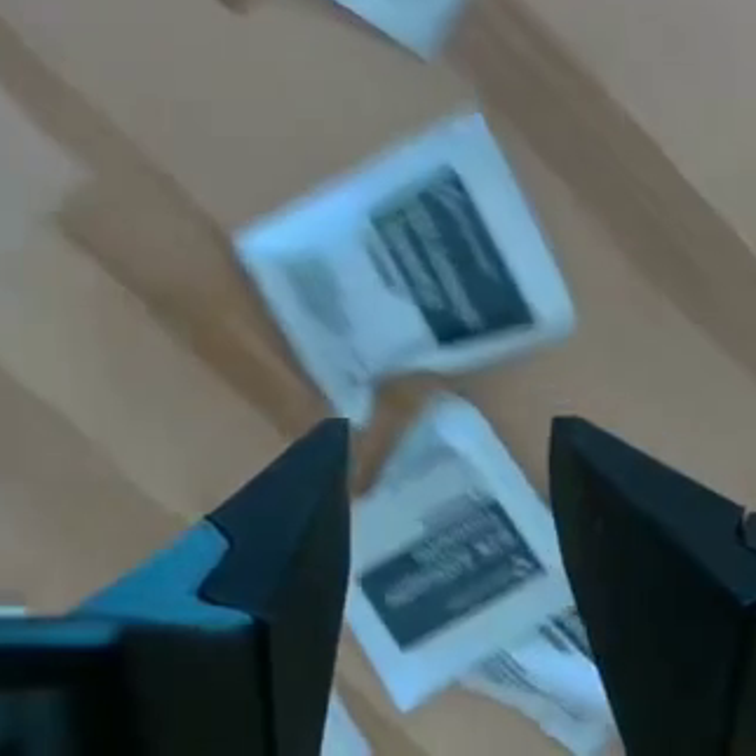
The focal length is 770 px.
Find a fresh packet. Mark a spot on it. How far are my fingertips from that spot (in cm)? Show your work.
Where the fingertips would meet: at (468, 460), depth ≈ 10.9 cm
Fresh packet: at (402, 266), depth ≈ 16.0 cm
Ahead = object depth - fingertip depth = 16.0 - 10.9 = 5.1 cm
Right of the fingertips ≈ -0.9 cm
Down from the fingertips ≈ -3.2 cm
Total distance = sqrt(ahead^2 + right^2 + down^2) = sqrt(5.1^2 + (-0.9)^2 + (-3.2)^2) = 6.1 cm
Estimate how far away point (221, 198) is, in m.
0.159
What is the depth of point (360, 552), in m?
0.170
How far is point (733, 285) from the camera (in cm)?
16.1
